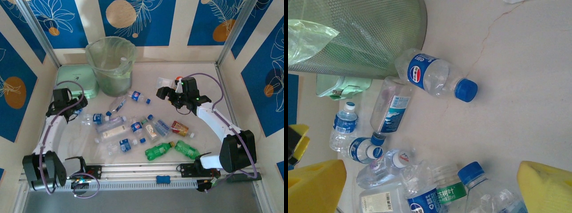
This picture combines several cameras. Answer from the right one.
Query: Looking down the gripper's axis, how far ahead of the tips is the blue-capped bottle @ (436, 75)? Tell me briefly.
Result: Roughly 0.174 m ahead of the tips.
Query: side-to-side offset of the blue-capped bottle @ (436, 75) from fingertips
Tell me briefly.
Result: 0.007 m to the right or so.
